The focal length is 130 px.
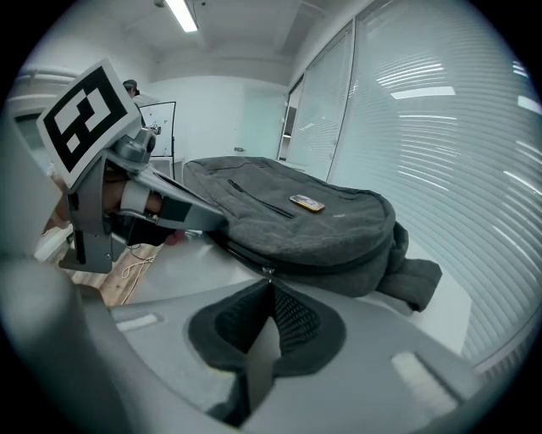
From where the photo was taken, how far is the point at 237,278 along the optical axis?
0.12 meters

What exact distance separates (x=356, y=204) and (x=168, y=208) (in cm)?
31.5

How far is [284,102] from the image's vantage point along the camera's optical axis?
209.5 centimetres

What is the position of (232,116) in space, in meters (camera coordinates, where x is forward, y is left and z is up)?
(2.109, 0.800, 1.985)

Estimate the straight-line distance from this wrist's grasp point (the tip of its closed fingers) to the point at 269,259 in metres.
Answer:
0.02

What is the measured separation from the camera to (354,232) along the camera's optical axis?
0.314ft

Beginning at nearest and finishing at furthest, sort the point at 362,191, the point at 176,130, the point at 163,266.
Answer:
1. the point at 163,266
2. the point at 362,191
3. the point at 176,130

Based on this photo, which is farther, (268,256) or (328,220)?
(328,220)

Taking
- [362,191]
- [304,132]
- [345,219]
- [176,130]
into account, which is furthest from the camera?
[176,130]

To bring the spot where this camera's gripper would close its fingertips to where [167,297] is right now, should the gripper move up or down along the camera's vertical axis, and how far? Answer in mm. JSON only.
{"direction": "down", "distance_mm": 20}

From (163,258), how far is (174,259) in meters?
0.01

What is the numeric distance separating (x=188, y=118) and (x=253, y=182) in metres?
3.04

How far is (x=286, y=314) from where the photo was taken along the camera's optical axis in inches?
3.14

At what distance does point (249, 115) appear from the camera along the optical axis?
2.15 m

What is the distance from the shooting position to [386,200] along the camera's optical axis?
0.625 ft

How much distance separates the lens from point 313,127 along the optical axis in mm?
1039

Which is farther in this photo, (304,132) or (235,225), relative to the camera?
(304,132)

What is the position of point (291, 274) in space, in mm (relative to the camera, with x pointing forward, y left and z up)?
(109, -17, -52)

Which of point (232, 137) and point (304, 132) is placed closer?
point (304, 132)

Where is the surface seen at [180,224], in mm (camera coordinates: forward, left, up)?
(102, 84, -7)

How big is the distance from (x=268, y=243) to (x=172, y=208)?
0.292 feet

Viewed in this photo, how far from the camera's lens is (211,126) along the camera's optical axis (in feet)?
6.98

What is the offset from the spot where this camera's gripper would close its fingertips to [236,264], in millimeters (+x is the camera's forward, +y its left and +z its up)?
(28, 33, -1)

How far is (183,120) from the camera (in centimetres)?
194.9

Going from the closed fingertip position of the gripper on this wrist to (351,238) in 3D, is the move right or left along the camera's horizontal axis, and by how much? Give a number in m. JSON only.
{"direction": "right", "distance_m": 0.069}

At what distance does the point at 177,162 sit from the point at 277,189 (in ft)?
9.50
